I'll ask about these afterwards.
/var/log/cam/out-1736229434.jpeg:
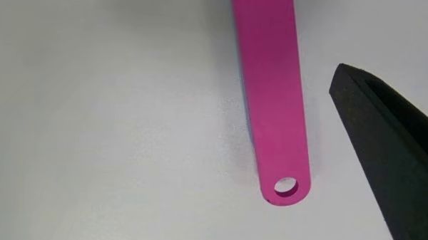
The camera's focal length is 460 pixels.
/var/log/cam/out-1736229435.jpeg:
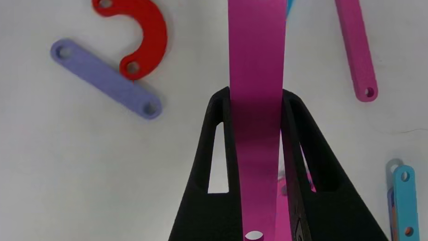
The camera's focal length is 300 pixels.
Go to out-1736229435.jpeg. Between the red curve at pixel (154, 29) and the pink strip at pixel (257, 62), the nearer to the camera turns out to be the pink strip.
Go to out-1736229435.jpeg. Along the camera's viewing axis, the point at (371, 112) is 254 mm out.
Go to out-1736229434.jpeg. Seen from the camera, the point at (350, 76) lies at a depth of 120 mm.
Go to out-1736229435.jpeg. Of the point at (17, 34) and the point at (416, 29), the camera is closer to the point at (17, 34).
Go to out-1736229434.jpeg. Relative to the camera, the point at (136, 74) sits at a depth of 176 mm.
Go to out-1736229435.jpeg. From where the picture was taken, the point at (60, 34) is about 222 mm away.
